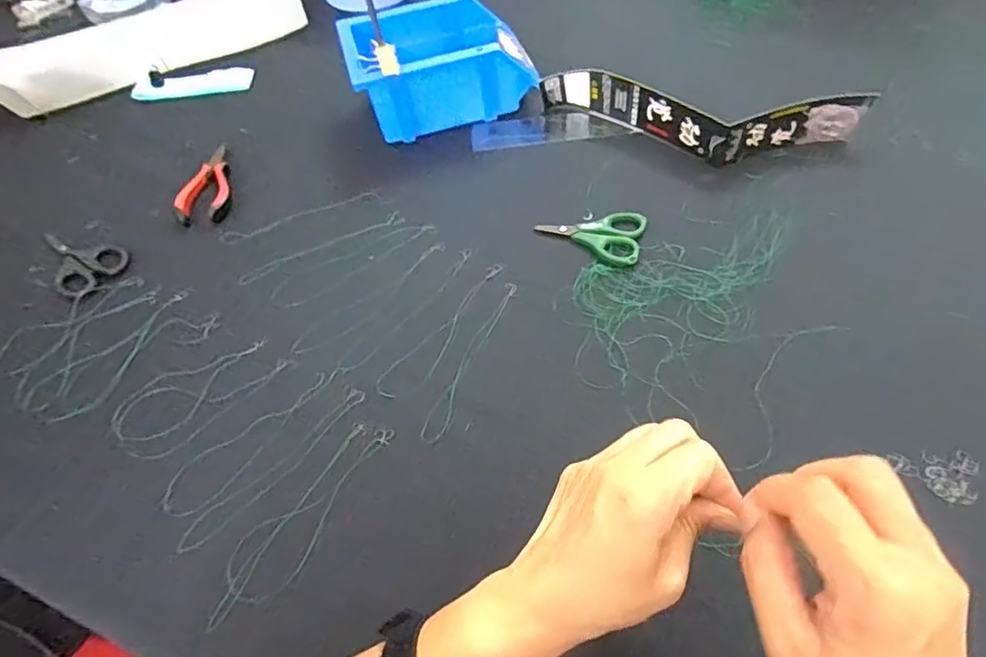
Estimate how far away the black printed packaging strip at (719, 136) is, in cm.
55.0
